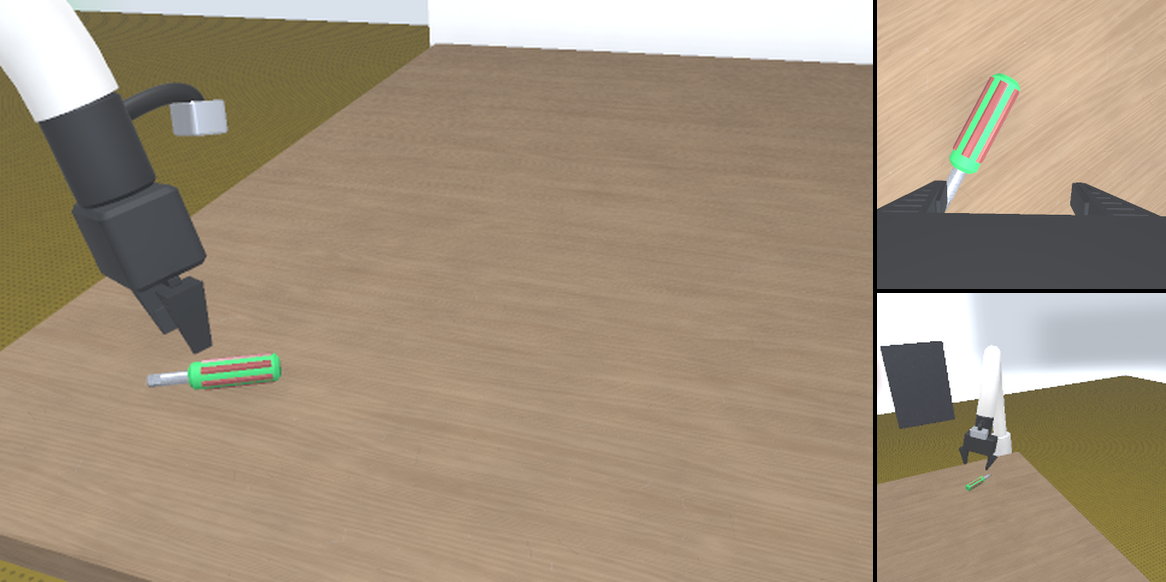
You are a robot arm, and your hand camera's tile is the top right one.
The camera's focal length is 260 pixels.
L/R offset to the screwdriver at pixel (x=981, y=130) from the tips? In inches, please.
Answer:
Left: 0.6 in
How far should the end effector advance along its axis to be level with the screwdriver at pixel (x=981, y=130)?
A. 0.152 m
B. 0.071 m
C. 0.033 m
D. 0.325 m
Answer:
C. 0.033 m
